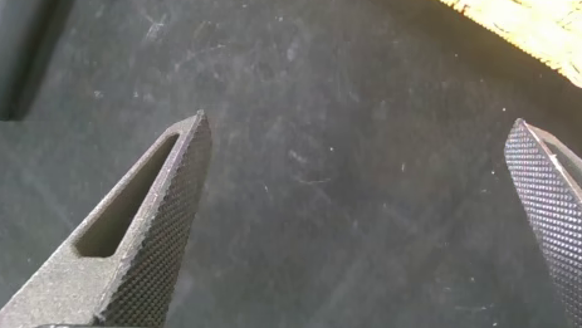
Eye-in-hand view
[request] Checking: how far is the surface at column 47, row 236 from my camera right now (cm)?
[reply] 36.3 cm
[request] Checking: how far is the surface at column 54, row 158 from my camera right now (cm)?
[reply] 36.5 cm
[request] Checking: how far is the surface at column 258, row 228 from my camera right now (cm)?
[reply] 29.8 cm
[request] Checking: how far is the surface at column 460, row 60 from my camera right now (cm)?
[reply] 25.5 cm
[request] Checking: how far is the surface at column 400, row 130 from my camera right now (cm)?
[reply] 26.6 cm
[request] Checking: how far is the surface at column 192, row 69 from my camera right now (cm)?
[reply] 32.3 cm
